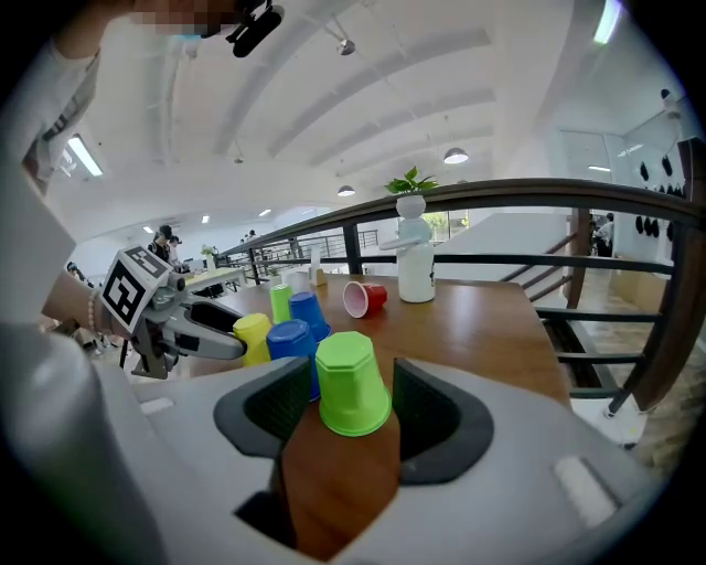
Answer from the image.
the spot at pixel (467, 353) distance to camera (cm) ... 18
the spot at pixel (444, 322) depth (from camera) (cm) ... 26
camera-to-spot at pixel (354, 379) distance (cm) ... 11
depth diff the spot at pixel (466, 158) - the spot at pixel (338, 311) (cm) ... 220
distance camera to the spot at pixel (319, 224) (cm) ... 85
